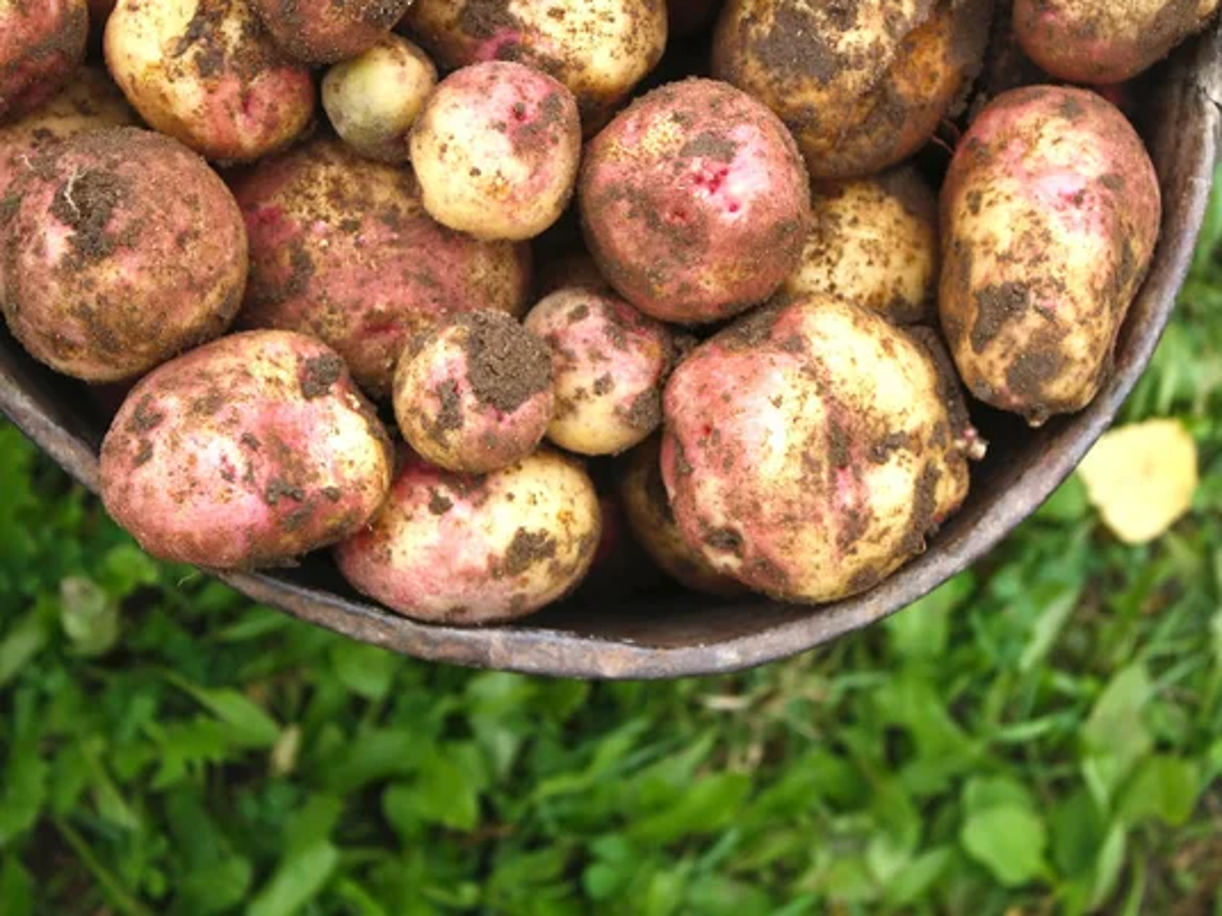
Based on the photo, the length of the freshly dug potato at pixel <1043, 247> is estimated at 85 mm.
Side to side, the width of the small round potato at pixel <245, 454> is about 55 mm.
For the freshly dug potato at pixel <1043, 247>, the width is 53 mm.
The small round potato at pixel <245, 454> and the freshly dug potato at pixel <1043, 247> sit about 204 mm from each other.
